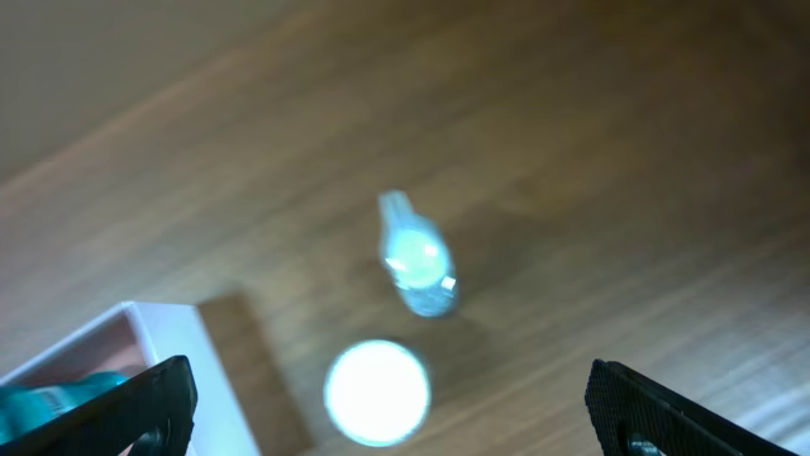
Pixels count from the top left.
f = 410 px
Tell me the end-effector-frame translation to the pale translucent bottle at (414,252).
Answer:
7 mm to the right, 50 mm down and 155 mm forward
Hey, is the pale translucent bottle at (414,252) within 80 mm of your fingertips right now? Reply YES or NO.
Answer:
NO
